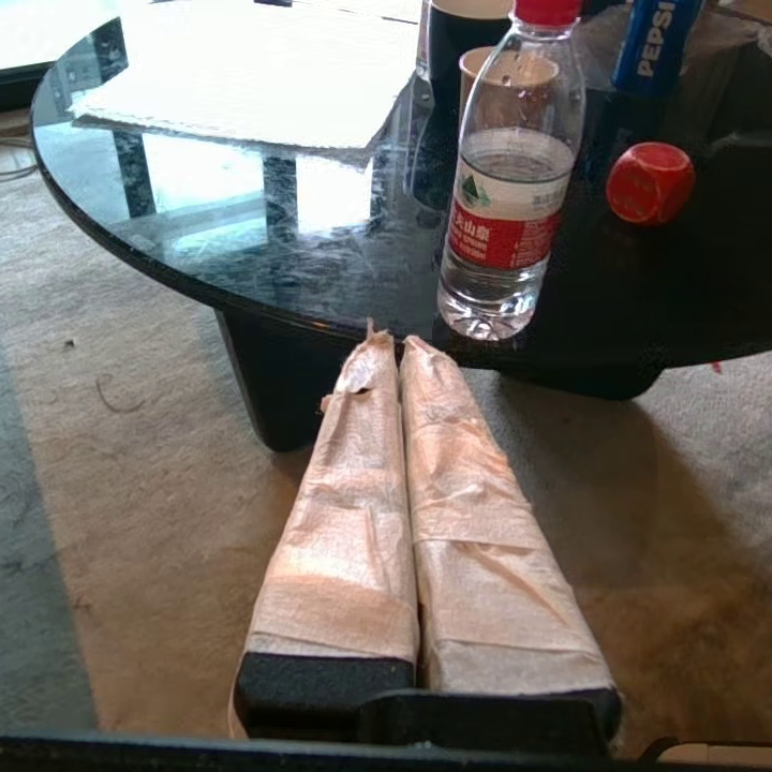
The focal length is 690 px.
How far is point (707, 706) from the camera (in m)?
0.736
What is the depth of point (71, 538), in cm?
87.0
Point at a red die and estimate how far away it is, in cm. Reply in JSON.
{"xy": [651, 180], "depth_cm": 53.8}
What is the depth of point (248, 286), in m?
0.504
